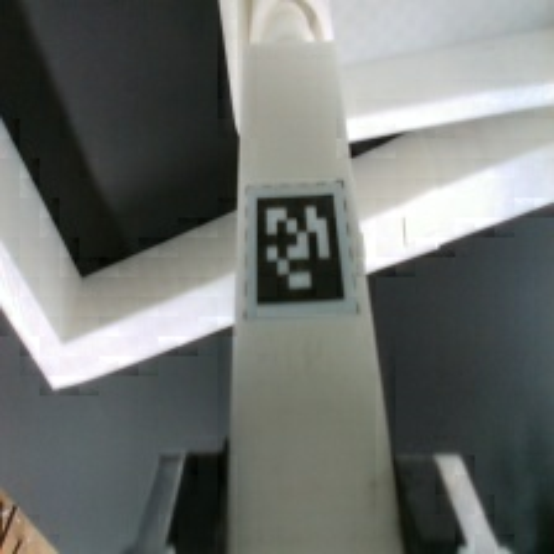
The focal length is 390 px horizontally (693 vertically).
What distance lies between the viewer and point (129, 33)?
0.181m

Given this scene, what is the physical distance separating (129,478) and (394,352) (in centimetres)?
22.2

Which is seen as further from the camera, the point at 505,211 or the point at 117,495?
the point at 117,495

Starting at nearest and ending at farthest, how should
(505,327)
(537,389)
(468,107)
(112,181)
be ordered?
(468,107), (112,181), (505,327), (537,389)

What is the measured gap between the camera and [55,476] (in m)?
0.325

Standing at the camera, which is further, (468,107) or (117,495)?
(117,495)

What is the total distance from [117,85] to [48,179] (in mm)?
56

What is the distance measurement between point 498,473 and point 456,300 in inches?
5.29

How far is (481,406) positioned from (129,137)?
0.857ft

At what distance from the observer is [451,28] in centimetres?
17.9

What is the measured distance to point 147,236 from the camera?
228 millimetres

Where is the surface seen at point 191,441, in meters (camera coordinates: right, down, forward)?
(-0.070, 0.074, 0.307)

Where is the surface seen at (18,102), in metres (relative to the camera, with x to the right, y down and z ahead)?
(-0.130, -0.048, 0.194)

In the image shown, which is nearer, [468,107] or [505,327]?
[468,107]

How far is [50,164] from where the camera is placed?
209 millimetres

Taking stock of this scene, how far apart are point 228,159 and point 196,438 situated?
0.149 meters

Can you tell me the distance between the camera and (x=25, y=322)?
212 mm

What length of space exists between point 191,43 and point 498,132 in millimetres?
144

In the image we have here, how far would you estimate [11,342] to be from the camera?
10.30 inches

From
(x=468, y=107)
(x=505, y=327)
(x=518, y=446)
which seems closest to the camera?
(x=468, y=107)

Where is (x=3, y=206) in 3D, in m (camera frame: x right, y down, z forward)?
(-0.138, -0.018, 0.194)

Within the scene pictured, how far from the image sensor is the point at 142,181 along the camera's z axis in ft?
0.698

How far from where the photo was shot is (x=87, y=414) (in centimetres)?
29.2
